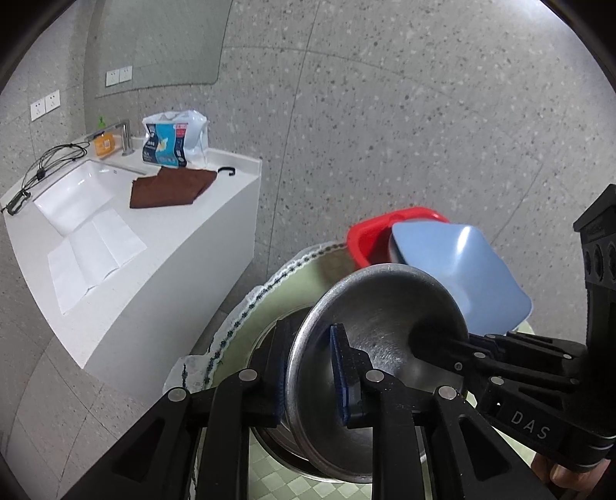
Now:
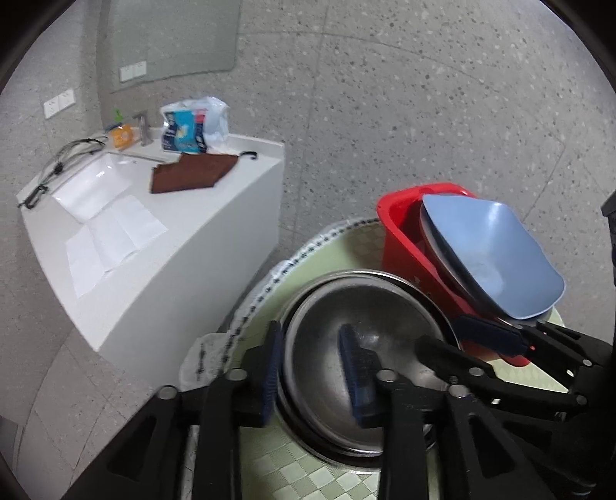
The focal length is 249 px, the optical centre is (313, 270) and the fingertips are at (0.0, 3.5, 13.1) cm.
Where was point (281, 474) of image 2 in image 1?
[263, 483]
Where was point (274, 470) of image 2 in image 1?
[257, 480]
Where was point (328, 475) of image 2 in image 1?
[305, 483]
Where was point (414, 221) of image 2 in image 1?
[383, 251]
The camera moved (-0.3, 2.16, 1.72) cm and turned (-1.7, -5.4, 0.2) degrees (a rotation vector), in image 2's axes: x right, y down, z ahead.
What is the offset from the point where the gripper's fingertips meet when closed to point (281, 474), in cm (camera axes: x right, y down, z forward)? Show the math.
Match in image 1: (263, 483)
Lens distortion: too large to triangulate
Depth by eye ≈ 15.3 cm
Right of the camera ≈ -2.7 cm
Down from the camera ≈ 16.9 cm
Offset = (right, down, depth) - fingertips = (-2.7, 16.9, 15.3) - (0.0, 3.5, 13.1) = (-2.7, 13.4, 2.2) cm
If I closed now, would that point be between the fingertips? no
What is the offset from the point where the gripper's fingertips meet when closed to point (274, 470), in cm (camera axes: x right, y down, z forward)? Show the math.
Match in image 1: (257, 480)
Lens distortion: too large to triangulate
Depth by eye ≈ 15.4 cm
Right of the camera ≈ -3.3 cm
Down from the camera ≈ 16.6 cm
Offset = (right, down, depth) - fingertips = (-3.3, 16.6, 15.4) - (0.0, 3.5, 13.1) = (-3.3, 13.1, 2.3) cm
If I closed now, would that point be between the fingertips? no
